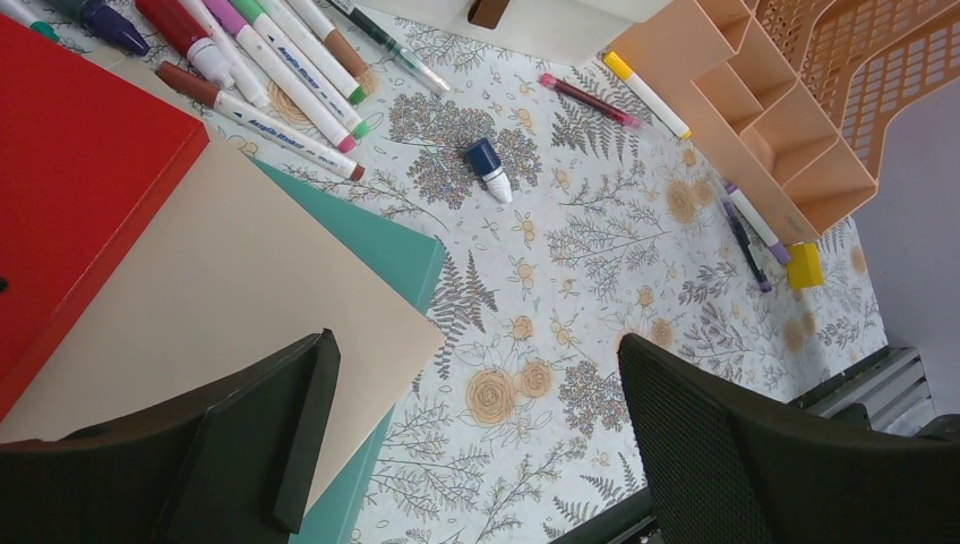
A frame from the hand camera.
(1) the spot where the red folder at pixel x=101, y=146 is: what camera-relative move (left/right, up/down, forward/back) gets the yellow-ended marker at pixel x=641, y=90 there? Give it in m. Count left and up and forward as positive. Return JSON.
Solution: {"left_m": 0.336, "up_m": -0.121, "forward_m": -0.247}
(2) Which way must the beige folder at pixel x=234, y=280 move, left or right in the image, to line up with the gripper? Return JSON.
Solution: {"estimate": "right"}
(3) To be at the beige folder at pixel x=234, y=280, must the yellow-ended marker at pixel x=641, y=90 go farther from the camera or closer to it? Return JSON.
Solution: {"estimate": "closer"}
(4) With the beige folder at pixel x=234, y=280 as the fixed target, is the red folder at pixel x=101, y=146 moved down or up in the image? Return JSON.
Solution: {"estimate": "down"}
